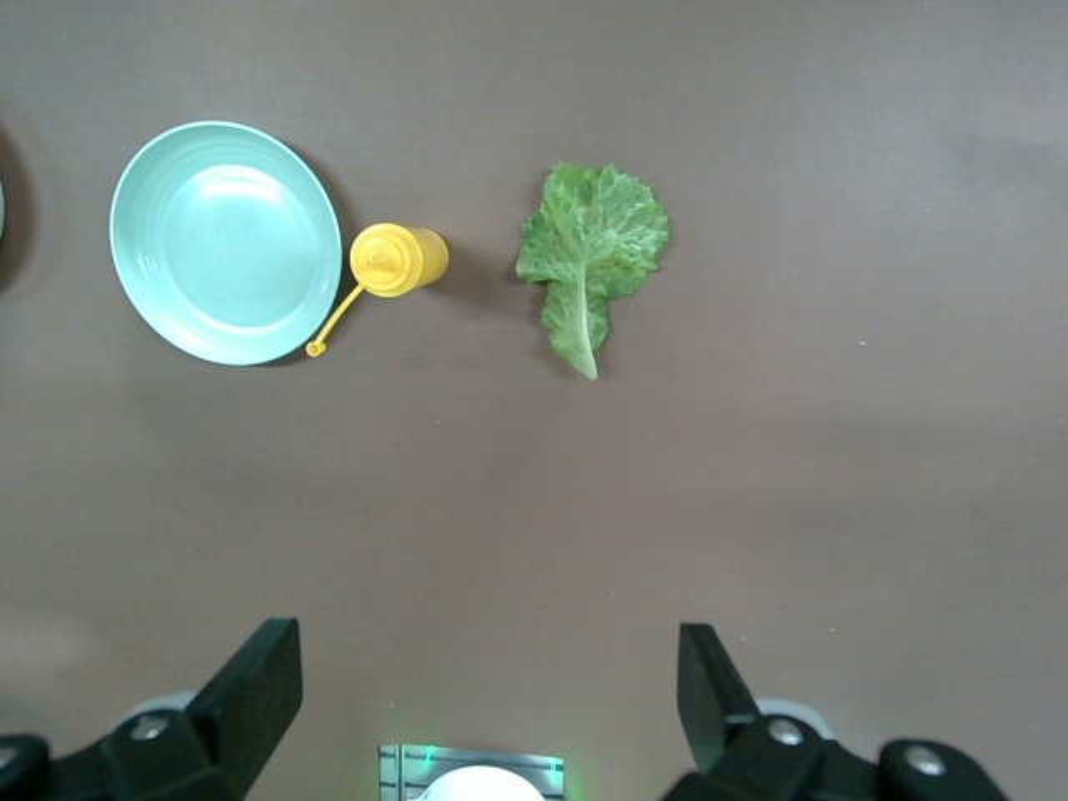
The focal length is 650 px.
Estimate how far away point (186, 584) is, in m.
0.65
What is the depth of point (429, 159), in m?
0.54
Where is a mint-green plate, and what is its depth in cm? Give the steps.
Pixel: (224, 221)
Opposite edges: (226, 122), (226, 362)
Size in pixels = 362 - 122 = 240 px
Real size ≈ 19.9 cm
Distance = focal length * real size / size in pixels = 650 * 19.9 / 240 = 53.9 cm
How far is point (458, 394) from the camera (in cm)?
58.8
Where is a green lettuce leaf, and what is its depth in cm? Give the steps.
Pixel: (594, 234)
Opposite edges: (544, 326), (627, 176)
Size in pixels = sqrt((627 - 544)^2 + (326 - 176)^2) = 171 px
Real size ≈ 14.0 cm
Distance = focal length * real size / size in pixels = 650 * 14.0 / 171 = 53.2 cm
